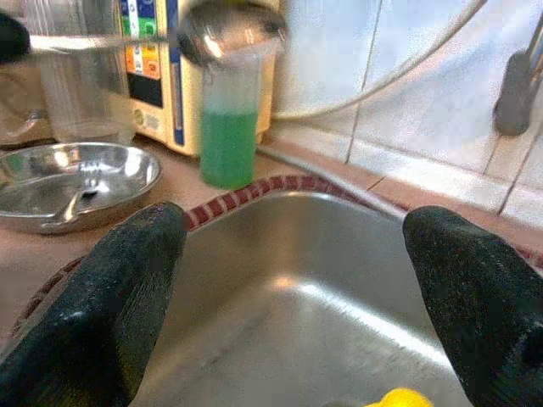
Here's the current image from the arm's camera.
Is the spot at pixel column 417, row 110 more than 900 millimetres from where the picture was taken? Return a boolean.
False

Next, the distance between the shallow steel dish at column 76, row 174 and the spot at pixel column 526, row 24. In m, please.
0.444 metres

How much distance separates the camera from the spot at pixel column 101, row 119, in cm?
Roughly 40.8 centimetres from the viewpoint.

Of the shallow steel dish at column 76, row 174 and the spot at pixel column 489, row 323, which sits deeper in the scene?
That would be the shallow steel dish at column 76, row 174.

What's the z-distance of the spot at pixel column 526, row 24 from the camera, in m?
The spot at pixel column 526, row 24 sits about 0.306 metres away.

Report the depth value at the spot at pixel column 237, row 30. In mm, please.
Somewhere near 197 millimetres.

